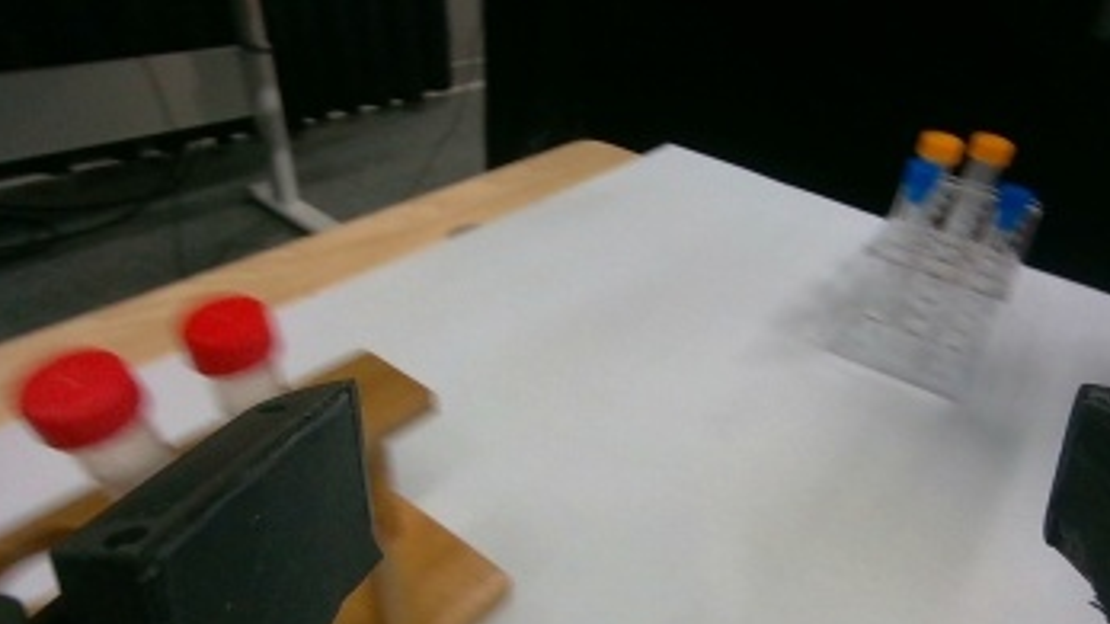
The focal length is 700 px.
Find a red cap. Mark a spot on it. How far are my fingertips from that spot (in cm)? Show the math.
Where the fingertips would meet: at (701, 428), depth ≈ 11.4 cm
Red cap: at (81, 392), depth ≈ 14.2 cm
Ahead = object depth - fingertip depth = 14.2 - 11.4 = 2.8 cm
Right of the fingertips ≈ -12.5 cm
Down from the fingertips ≈ -0.5 cm
Total distance = √(ahead² + right² + down²) = √(2.8² + (-12.5)² + (-0.5)²) = 12.8 cm
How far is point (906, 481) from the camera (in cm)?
34.4
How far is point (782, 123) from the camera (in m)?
1.097
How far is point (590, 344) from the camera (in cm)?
40.5
